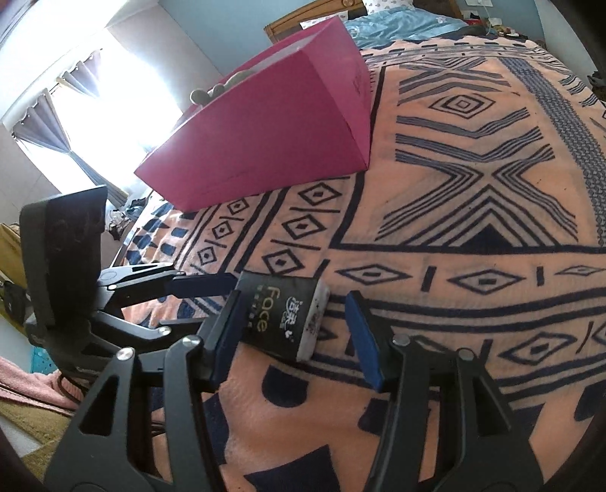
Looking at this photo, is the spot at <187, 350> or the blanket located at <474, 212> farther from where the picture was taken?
The blanket located at <474, 212>
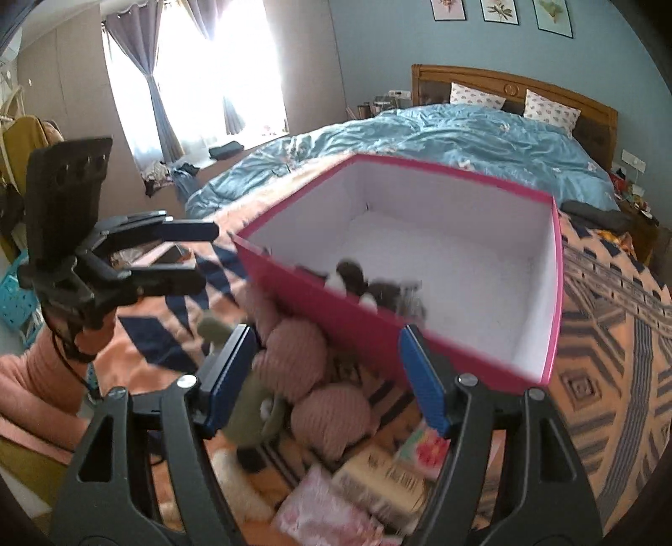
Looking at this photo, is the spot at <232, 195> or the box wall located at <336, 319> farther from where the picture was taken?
The spot at <232, 195>
